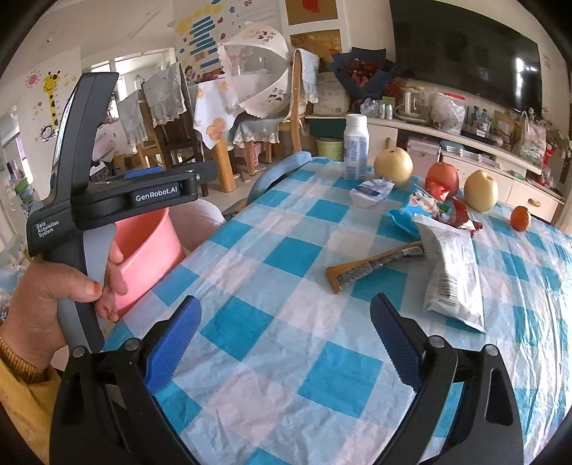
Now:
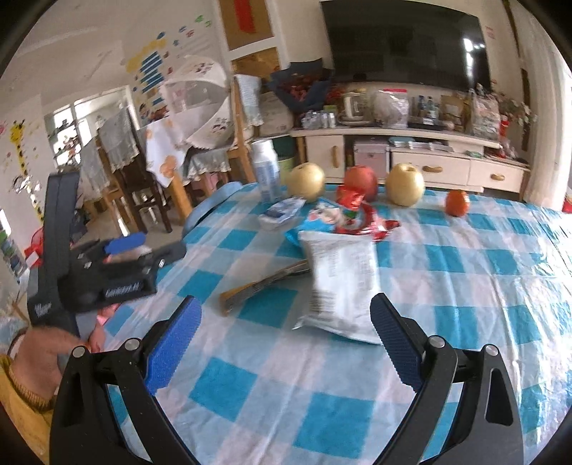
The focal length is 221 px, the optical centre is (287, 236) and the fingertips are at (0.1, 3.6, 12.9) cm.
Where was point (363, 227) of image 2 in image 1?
[459, 222]
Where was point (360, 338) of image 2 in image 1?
[471, 325]
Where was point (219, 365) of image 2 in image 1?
[337, 351]
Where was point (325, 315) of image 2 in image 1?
[453, 299]
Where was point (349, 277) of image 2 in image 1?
[462, 266]
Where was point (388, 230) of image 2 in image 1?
[476, 230]
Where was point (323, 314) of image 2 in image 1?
[451, 298]
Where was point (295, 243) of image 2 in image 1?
[399, 225]
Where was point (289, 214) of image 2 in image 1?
[383, 195]
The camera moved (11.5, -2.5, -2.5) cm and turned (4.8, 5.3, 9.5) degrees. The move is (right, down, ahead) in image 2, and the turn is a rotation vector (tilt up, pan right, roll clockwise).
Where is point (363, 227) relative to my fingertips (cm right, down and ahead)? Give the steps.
Match in image 1: (459, 222)
Lens distortion: too large to triangulate
Depth ≈ 29.4 cm
Right of the camera ≈ 10.6 cm
Down from the camera ≈ -1.3 cm
Offset = (right, down, depth) − fingertips = (10.6, -1.3, 29.4) − (0.1, 3.6, 12.9) = (10.5, -4.9, 16.5) cm
If I closed now, would that point be between the fingertips? no
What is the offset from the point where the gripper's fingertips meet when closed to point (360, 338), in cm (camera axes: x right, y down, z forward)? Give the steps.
Match in image 1: (471, 325)
Lens distortion: too large to triangulate
Depth ≈ 18.8 cm
Right of the camera ≈ 7.0 cm
Down from the camera ≈ 9.8 cm
Offset = (right, down, depth) − fingertips = (7.0, 9.8, 18.8) − (0.1, 3.6, 12.9) = (6.9, 6.2, 5.9) cm
If I closed now, would that point be between the fingertips? no
